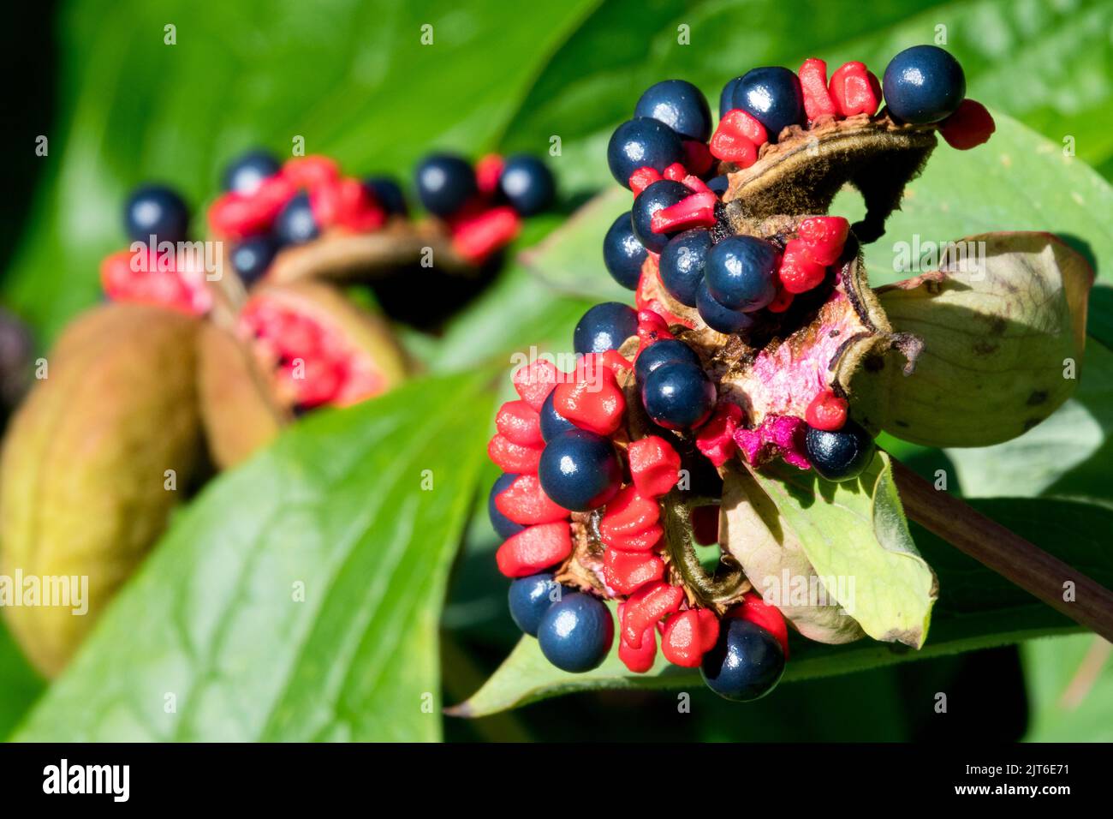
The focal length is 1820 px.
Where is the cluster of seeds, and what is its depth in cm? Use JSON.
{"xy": [670, 385], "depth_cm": 14.6}
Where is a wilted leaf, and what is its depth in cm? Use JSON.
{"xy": [983, 342], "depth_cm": 15.9}
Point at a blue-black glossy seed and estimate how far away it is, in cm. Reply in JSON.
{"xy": [744, 662], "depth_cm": 15.6}
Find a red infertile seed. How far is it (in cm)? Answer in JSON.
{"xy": [534, 549], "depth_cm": 16.1}
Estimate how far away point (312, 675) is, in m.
0.23
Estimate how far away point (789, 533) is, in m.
0.16
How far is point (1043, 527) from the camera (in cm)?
17.4
